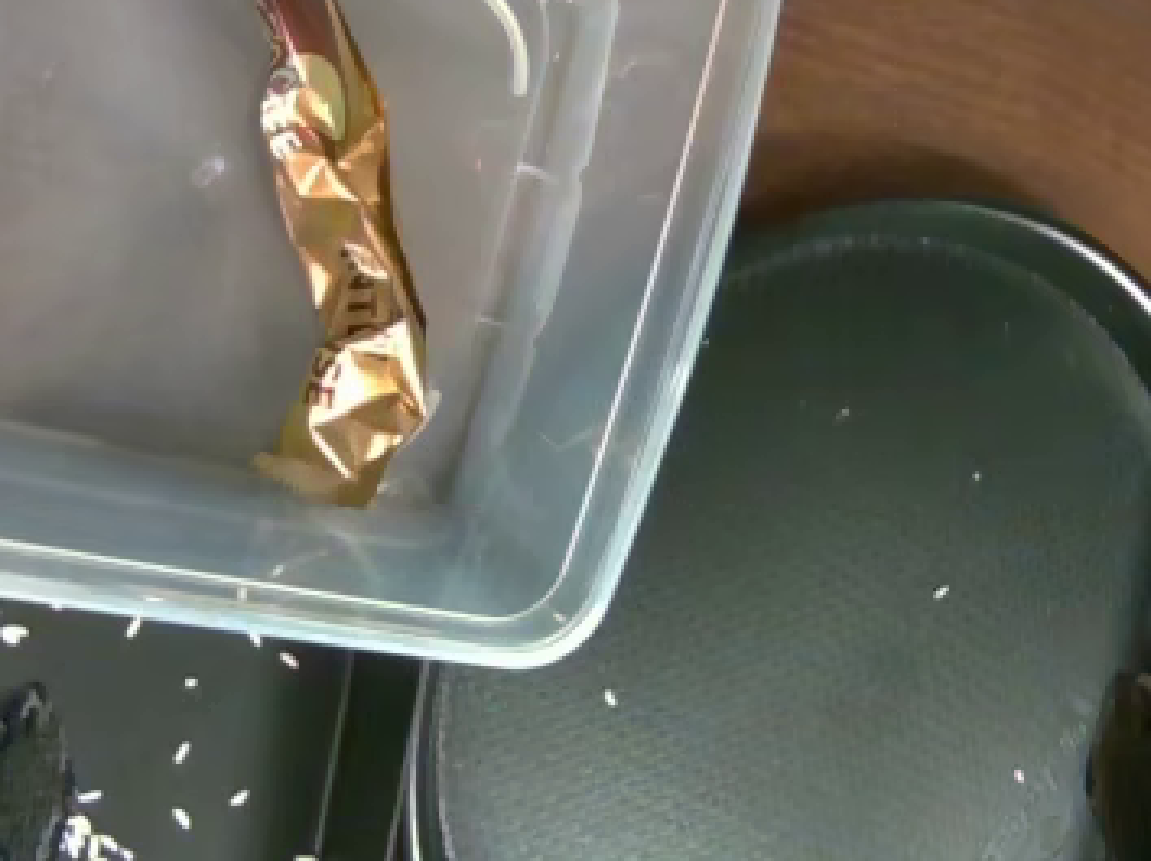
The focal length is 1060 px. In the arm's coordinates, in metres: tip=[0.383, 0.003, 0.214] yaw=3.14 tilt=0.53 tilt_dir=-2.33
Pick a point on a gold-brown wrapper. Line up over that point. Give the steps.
Gold-brown wrapper: pixel (359, 414)
Where the gripper would land: (306, 434)
Gap right in the picture ≈ 0.013 m
Gap up in the picture ≈ 0.005 m
Picture right, in the arm's axes = (cos(yaw), sin(yaw)) = (cos(3.14), sin(3.14)) = (-1.000, 0.002)
Picture up, in the arm's axes = (-sin(yaw), cos(yaw)) = (-0.002, -1.000)
Move = gap right * picture right + gap up * picture up = 0.013 * (-1.000, 0.002) + 0.005 * (-0.002, -1.000) = (-0.013, -0.005) m
New position = tip + move = (0.383, 0.003) + (-0.013, -0.005) = (0.370, -0.002) m
Length of the move = sqrt((-0.013)^2 + (-0.005)^2) = 0.014 m
Already lined up (within 0.02 m)? 0.014 < 0.02, so yes
